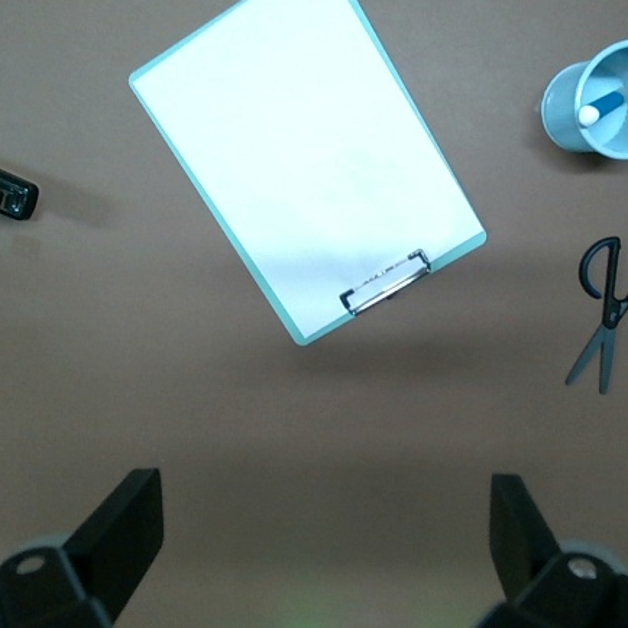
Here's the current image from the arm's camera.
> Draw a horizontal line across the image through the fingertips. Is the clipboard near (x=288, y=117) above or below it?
above
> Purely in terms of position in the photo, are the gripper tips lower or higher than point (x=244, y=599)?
higher
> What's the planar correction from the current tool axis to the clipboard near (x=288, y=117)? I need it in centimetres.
left 6.1 centimetres and up 17.3 centimetres
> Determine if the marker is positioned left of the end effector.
no
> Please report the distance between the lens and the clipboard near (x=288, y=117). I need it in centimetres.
53.2 centimetres
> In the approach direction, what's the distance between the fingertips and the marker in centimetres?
27.2 centimetres
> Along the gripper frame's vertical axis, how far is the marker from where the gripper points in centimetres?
up 15.6 centimetres
